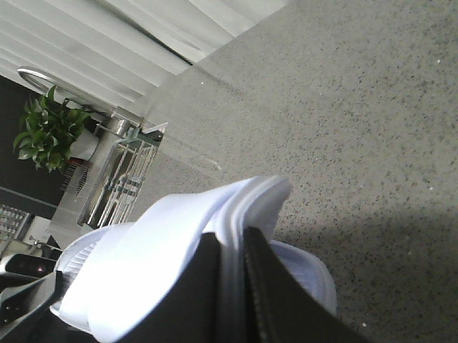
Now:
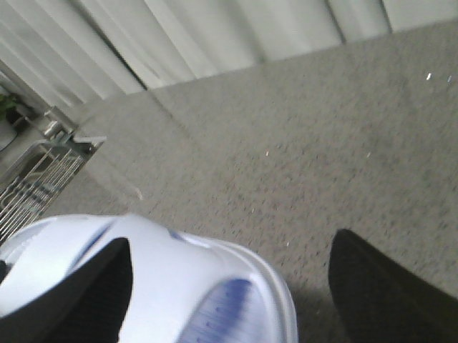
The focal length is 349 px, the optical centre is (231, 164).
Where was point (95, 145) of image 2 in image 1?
[163, 131]
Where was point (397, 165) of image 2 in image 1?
out of view
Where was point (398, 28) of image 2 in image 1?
out of view
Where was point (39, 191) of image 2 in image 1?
[128, 185]
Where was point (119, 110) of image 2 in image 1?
[173, 92]
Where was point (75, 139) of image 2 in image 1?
[144, 131]
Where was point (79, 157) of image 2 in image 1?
[152, 146]
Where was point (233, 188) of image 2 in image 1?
[293, 140]
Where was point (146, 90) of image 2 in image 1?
[191, 65]
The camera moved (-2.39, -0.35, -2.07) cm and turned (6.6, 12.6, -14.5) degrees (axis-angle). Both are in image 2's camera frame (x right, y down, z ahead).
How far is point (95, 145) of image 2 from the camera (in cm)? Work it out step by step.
In image 1: (163, 131)
Lens distortion: small
Without the rotation = (163, 131) rotated by (-6.6, -12.6, 14.5) degrees = (86, 143)
Shift in x = 86 - 95 = -9 px, too small to triangulate
Depth ≈ 92.1 cm
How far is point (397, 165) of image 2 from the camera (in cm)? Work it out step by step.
In image 1: out of view, so can't triangulate
Depth ≈ 35.6 cm
